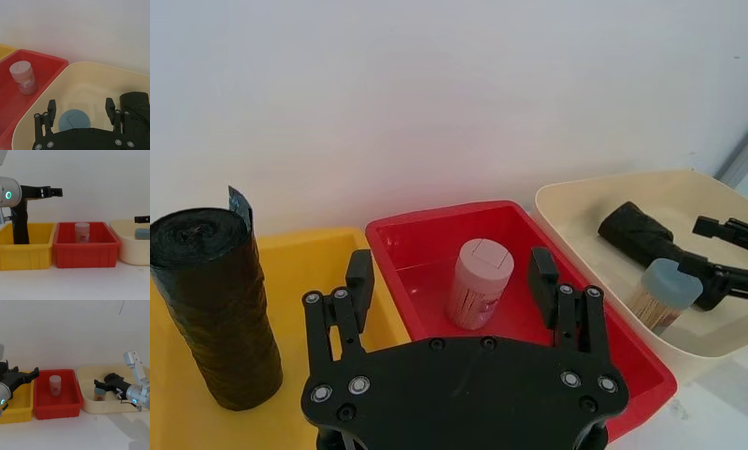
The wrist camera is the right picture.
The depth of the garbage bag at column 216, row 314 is 19 cm.
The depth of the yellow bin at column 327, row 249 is 33 cm.
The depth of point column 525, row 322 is 38 cm.
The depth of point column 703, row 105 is 57 cm.
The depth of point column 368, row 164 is 37 cm.
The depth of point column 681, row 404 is 35 cm.
